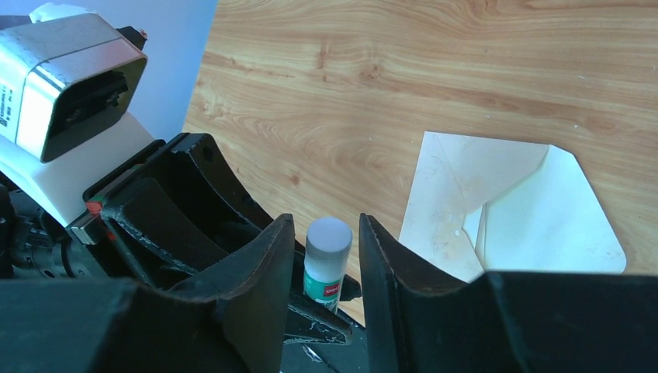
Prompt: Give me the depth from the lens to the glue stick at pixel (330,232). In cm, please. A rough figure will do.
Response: 15 cm.

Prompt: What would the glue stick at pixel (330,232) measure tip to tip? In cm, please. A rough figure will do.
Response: 4 cm.

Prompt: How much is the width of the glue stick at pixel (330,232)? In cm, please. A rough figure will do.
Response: 2 cm.

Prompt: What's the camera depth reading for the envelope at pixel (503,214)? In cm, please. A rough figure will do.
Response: 29 cm.

